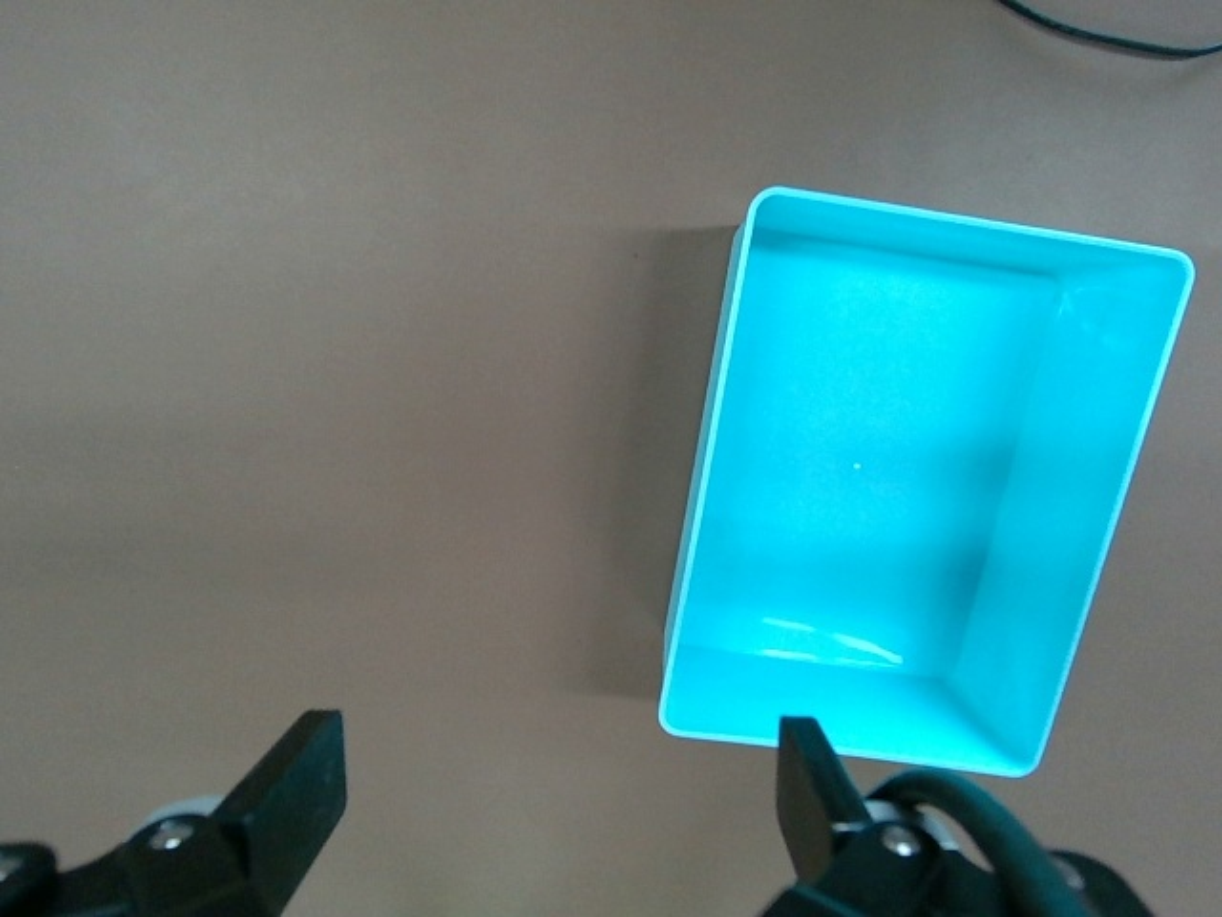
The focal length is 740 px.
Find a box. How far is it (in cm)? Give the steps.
Position in the image: (703, 480)
Edge pixels: (697, 453), (1116, 526)
Size in pixels = √((1116 - 697)² + (526 - 453)²) = 425 px
Actual size ≈ 25.0 cm
Depth = focal length · actual size / size in pixels = 740 · 25.0 / 425 = 43.5 cm
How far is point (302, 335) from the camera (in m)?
0.49
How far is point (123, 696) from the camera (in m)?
0.55
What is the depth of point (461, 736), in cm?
56.3
